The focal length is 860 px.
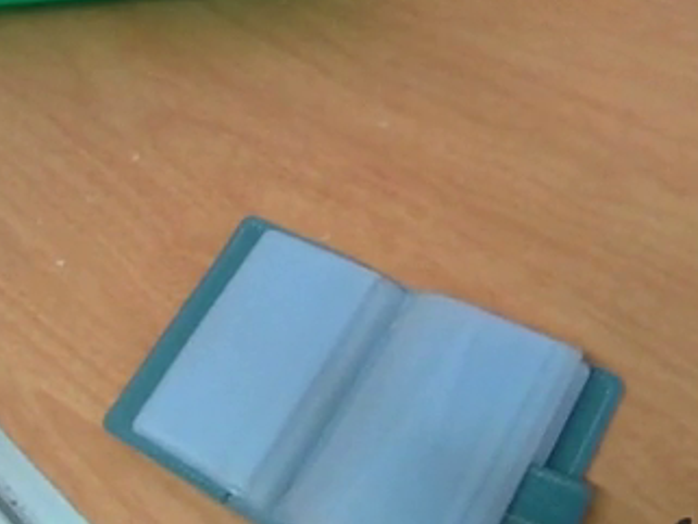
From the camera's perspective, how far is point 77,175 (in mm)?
390

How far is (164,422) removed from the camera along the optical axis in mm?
305

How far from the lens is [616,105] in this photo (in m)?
0.358

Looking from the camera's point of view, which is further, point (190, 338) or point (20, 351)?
point (20, 351)

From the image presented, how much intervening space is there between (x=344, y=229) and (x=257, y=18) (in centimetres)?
13.8

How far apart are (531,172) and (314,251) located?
0.093 metres

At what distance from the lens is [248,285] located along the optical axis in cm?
32.9

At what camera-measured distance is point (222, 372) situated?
31.1cm

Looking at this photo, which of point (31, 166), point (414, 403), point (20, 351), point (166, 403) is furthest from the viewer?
point (31, 166)

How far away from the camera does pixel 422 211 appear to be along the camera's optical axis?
13.66 inches

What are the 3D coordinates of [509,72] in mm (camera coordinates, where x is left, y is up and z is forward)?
(-69, 82, 376)

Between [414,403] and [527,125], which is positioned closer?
[414,403]

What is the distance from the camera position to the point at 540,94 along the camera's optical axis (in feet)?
1.205

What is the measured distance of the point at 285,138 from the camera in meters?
0.380

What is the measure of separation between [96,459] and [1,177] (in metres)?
0.160

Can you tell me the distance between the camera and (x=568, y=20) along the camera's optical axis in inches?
15.22

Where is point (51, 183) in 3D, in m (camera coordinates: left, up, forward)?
(0.140, 0.037, 0.391)

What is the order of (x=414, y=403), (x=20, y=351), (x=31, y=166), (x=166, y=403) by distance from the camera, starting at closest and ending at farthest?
(x=414, y=403)
(x=166, y=403)
(x=20, y=351)
(x=31, y=166)

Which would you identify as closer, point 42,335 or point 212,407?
point 212,407

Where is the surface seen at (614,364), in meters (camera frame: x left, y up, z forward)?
(-0.090, -0.035, 0.301)

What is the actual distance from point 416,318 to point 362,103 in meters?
0.119

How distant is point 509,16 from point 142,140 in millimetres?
177

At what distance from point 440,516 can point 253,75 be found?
9.01 inches
